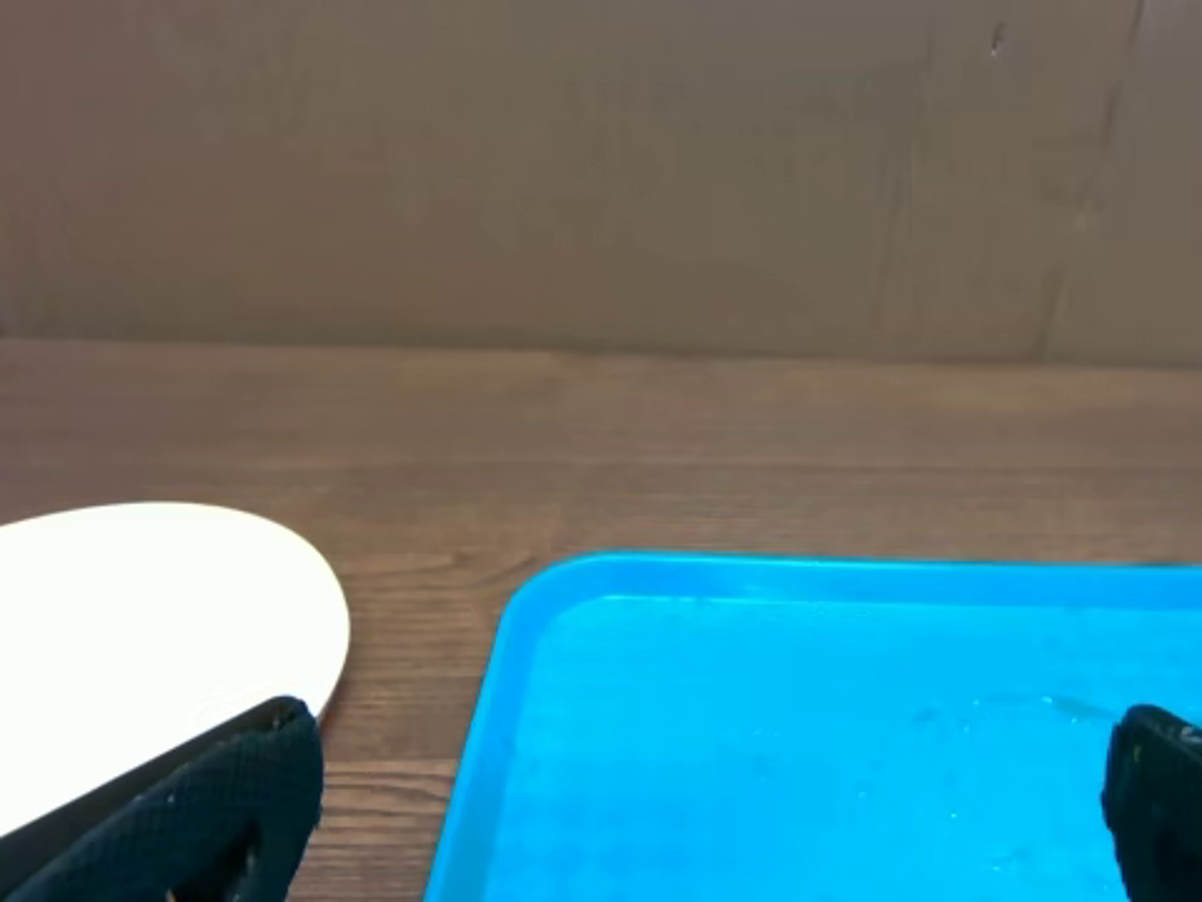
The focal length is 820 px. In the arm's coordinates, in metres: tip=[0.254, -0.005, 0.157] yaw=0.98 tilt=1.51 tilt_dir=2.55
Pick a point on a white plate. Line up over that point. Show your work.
White plate: at (118, 622)
Where the gripper would land: below the image
Offset right in the image ≈ -0.230 m
Offset up in the image ≈ 0.184 m
Image right, in the arm's axes = (cos(yaw), sin(yaw)) = (cos(0.98), sin(0.98)) = (0.557, 0.830)
Image up, in the arm's axes = (-sin(yaw), cos(yaw)) = (-0.830, 0.557)
Move = offset right · image right + offset up · image up = -0.230 · (0.557, 0.830) + 0.184 · (-0.830, 0.557) = (-0.281, -0.088) m
Target = tip + move = (0.254, -0.005) + (-0.281, -0.088) = (-0.027, -0.093) m
Length of the move = √((-0.281)² + (-0.088)²) = 0.294 m
Lined up before moving (within 0.02 m)? 0.294 ≥ 0.02, so no
